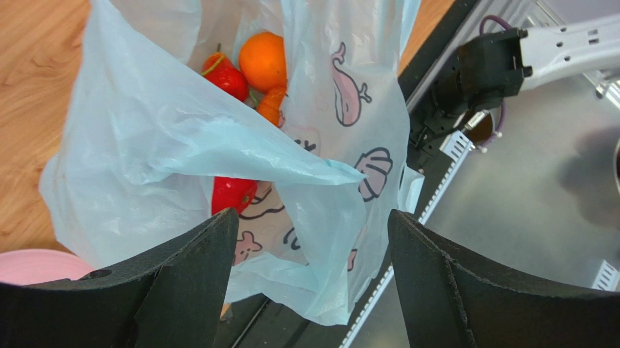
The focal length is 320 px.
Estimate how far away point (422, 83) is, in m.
0.513
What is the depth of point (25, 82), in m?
0.374
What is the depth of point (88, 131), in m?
0.207
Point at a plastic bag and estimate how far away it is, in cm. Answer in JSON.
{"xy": [160, 133], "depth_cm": 19.5}
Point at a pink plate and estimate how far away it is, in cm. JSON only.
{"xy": [31, 266], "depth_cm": 34.9}
